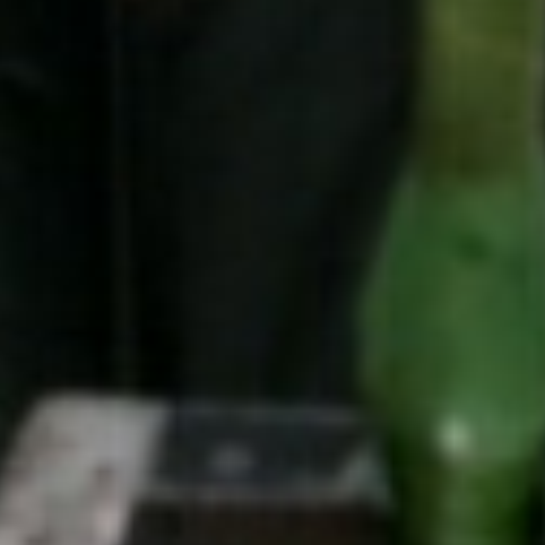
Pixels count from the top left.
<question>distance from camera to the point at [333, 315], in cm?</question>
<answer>It's about 108.8 centimeters away.</answer>
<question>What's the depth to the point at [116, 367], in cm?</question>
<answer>Roughly 112.6 centimeters from the viewpoint.</answer>
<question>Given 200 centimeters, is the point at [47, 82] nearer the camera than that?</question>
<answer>Yes.</answer>
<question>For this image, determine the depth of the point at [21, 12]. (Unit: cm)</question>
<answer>I'd say 107.4 centimeters.</answer>
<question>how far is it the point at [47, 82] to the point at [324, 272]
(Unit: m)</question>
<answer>About 0.266 meters, straight-line.</answer>
